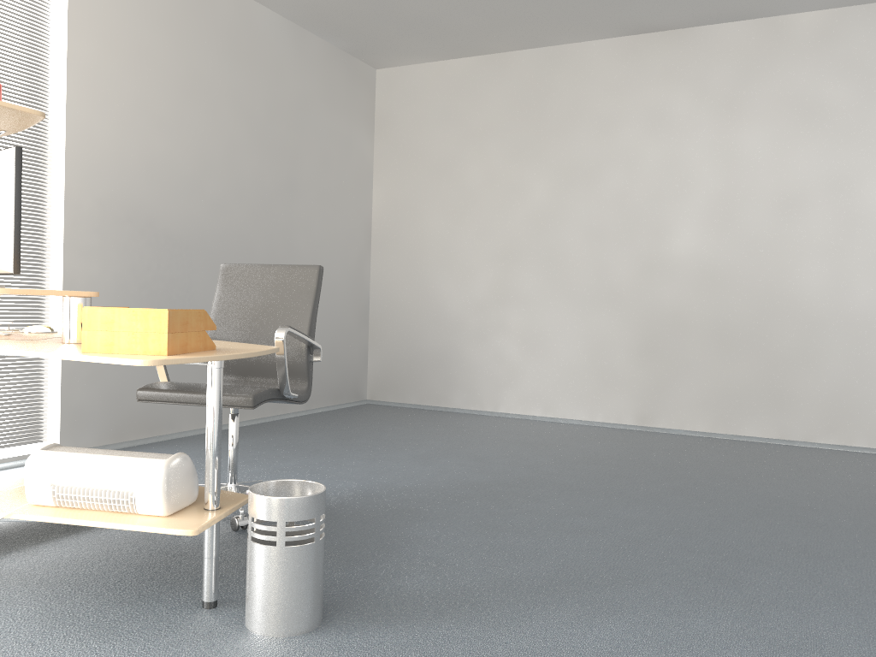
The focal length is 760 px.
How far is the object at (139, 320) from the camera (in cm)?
205.0
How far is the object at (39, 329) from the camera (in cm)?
291.4
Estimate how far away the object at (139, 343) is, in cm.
205.1
